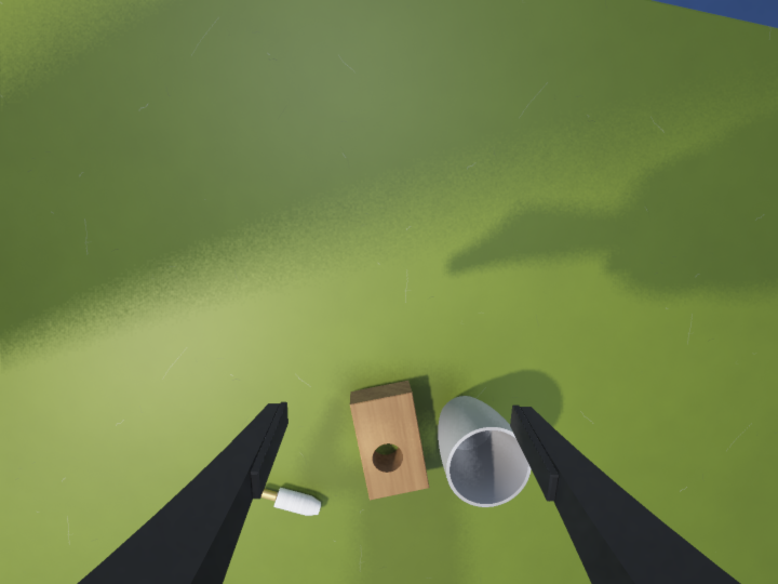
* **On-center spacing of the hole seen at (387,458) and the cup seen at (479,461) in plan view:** 5.3 cm
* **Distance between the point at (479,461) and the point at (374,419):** 7.1 cm
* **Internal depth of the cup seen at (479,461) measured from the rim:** 4.9 cm
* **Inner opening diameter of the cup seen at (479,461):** 4.2 cm
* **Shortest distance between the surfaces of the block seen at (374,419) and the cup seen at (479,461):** 1.1 cm
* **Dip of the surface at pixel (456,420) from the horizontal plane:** 86 degrees
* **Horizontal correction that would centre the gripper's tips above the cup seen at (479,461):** 8.4 cm
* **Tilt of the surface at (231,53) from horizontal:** 0 degrees
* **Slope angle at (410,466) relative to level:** 0 degrees
